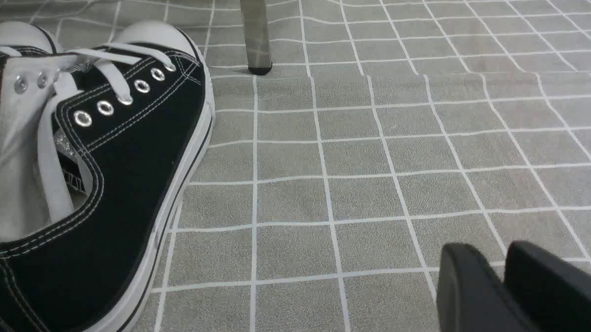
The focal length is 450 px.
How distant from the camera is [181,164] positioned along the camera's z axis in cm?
28.4

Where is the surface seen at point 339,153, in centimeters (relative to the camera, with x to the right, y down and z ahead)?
(3.4, -0.9, 34.2)

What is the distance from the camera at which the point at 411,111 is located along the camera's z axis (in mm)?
378

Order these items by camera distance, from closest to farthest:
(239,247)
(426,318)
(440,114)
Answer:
(426,318), (239,247), (440,114)

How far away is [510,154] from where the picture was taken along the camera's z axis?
13.10 inches

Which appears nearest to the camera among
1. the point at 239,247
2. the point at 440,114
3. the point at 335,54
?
the point at 239,247

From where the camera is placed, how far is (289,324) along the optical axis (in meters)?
0.24

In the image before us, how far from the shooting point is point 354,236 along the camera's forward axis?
0.923 feet

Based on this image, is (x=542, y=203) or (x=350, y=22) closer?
(x=542, y=203)

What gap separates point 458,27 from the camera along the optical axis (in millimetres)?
492

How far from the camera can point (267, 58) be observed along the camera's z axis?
0.42 m

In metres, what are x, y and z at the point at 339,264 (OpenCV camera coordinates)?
(0.026, 0.059, 0.266)

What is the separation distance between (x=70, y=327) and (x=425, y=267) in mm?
186

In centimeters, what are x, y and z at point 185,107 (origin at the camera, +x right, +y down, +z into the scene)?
(-7.2, -3.8, 29.7)

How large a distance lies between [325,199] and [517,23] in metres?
0.34

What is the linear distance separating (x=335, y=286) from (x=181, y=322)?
8.7 cm

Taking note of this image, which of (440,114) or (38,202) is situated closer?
(38,202)

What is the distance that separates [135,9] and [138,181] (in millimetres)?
397

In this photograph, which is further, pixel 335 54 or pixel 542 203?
pixel 335 54

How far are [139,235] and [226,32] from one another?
0.33 metres

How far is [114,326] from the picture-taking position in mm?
214

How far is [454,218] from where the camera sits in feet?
0.95

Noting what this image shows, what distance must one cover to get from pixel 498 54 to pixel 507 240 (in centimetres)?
24.3
